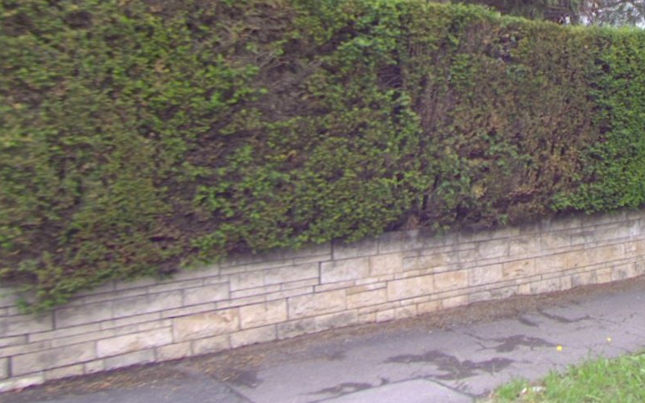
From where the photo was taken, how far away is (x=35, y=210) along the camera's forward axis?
469 centimetres

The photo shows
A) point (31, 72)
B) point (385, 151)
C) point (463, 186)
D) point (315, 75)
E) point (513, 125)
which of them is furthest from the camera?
point (513, 125)

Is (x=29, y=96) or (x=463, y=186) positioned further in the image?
(x=463, y=186)

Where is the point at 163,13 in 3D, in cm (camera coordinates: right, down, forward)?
(-90, -105, 486)

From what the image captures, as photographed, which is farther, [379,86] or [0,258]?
[379,86]

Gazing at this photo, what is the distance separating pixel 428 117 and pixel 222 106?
158 cm

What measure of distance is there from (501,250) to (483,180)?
2.54ft

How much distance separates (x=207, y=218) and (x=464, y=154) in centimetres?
216

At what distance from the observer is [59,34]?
4.57 meters

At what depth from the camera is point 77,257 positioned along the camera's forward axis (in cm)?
480

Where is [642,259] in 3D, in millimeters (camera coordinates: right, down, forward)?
(3182, 579, 7783)

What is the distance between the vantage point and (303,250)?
19.1 feet

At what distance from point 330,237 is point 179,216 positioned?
4.01ft

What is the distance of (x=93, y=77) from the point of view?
185 inches

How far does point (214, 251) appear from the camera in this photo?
5.22 meters

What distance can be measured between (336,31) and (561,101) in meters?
2.14

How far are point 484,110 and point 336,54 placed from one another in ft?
4.57

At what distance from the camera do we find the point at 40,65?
4.55 m

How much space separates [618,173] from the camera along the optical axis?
278 inches

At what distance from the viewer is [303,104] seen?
558 centimetres

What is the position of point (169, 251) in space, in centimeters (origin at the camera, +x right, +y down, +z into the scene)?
(-88, 27, 508)

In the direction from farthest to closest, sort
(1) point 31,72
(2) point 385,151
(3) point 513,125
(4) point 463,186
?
(3) point 513,125 → (4) point 463,186 → (2) point 385,151 → (1) point 31,72

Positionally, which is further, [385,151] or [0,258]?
[385,151]
